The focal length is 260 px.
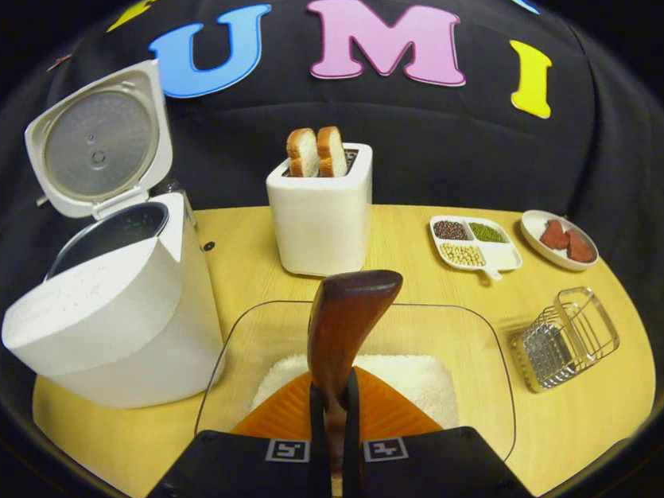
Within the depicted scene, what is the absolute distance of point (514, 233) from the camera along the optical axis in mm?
447

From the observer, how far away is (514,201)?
62.1 centimetres

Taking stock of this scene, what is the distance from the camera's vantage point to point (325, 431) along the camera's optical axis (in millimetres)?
75

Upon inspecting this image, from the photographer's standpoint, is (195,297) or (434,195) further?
(434,195)

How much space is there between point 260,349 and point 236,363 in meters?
0.04

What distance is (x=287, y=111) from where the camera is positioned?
50.9 centimetres

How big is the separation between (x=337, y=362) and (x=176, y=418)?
0.28 metres

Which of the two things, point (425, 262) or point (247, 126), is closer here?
point (425, 262)

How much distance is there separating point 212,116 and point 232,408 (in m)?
0.67

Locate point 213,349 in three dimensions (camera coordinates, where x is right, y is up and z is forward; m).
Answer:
(-0.121, -0.114, 0.220)

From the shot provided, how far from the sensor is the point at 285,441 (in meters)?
0.06

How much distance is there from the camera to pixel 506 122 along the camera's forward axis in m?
0.47

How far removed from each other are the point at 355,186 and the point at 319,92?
38.1cm

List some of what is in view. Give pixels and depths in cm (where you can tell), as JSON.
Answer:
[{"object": "white rice cooker", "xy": [118, 325]}, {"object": "white toaster", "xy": [320, 214], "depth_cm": 30.5}, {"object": "light wooden tabletop", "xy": [587, 413]}, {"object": "clear rectangular plastic tub", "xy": [483, 349]}, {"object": "dark brown wooden spoon", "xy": [345, 325], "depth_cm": 8.8}, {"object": "wire chopstick holder", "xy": [566, 337]}]

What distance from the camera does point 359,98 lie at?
48.2 cm

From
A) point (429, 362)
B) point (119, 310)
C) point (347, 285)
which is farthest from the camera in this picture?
point (429, 362)

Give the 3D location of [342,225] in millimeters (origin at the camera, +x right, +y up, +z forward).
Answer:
(13, 33, 314)

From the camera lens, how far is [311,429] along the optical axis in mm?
74
